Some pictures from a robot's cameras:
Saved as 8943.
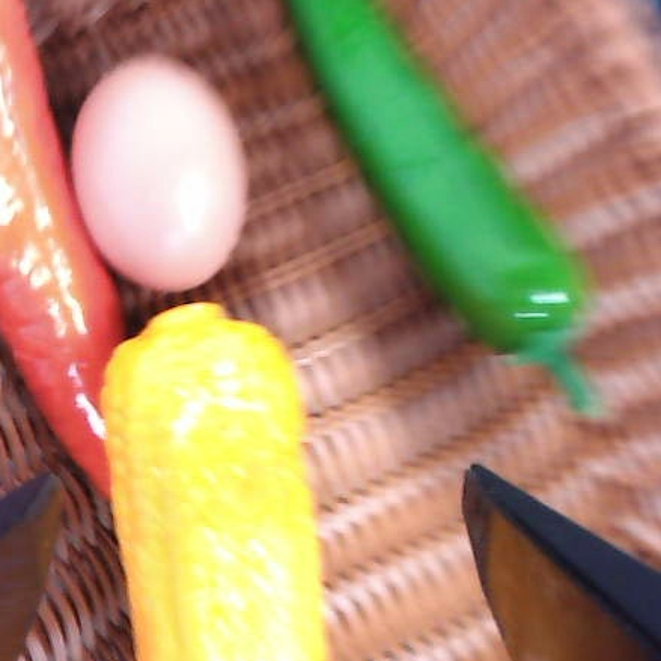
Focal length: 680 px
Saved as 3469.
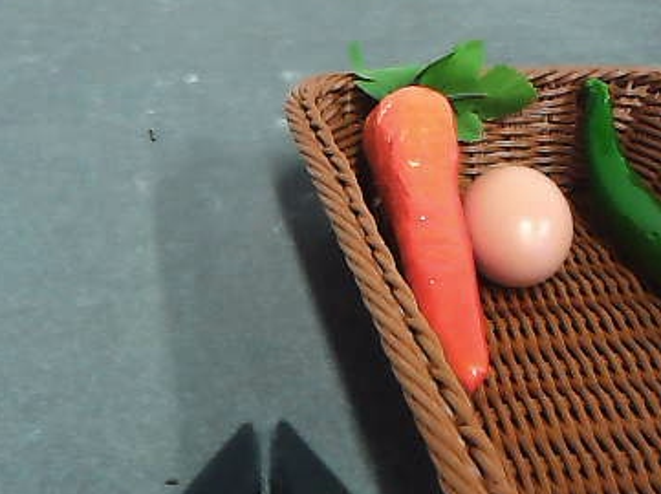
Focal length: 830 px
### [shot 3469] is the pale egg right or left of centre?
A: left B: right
B: right

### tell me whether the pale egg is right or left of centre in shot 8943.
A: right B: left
B: left

